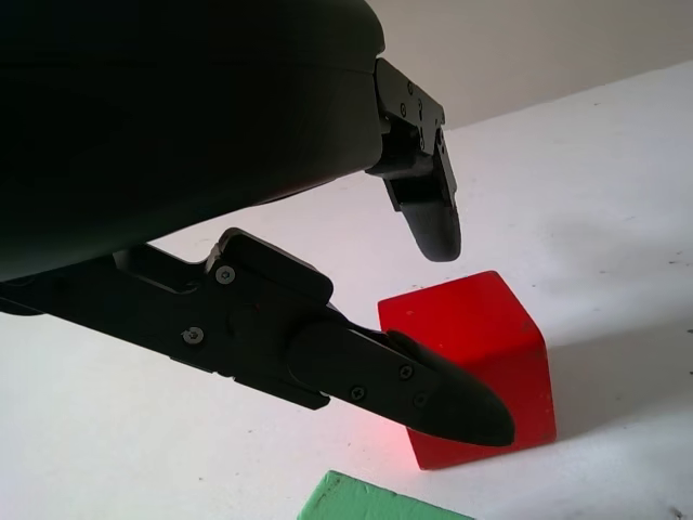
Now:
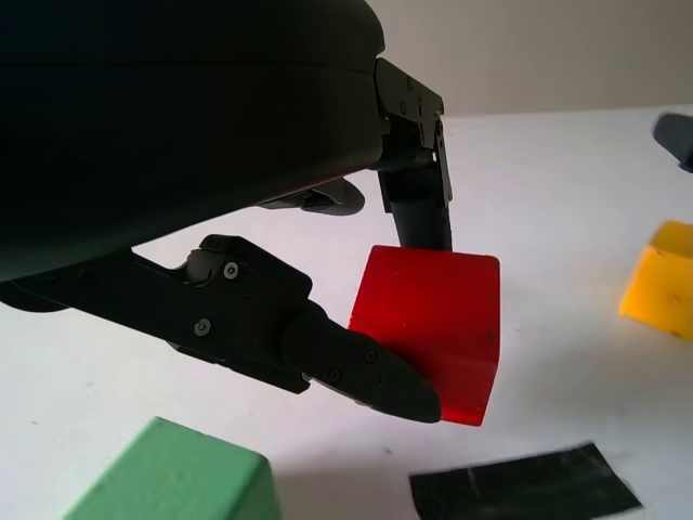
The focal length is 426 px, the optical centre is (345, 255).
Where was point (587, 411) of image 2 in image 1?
out of view
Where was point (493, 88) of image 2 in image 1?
[671, 37]
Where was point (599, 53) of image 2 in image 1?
out of view
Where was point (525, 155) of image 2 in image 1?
out of view
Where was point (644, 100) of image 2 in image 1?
out of view
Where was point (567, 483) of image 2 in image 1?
out of view
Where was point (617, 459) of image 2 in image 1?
out of view
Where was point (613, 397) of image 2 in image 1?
out of view
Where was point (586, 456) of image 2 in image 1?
out of view
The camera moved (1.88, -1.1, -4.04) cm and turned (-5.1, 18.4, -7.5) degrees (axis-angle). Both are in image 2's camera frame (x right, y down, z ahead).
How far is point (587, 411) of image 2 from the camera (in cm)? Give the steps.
Match in image 1: out of view, so can't triangulate
Depth by eye ≈ 19.5 cm
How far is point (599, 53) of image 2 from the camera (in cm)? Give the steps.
Match in image 1: out of view, so can't triangulate
Depth by eye ≈ 44.8 cm
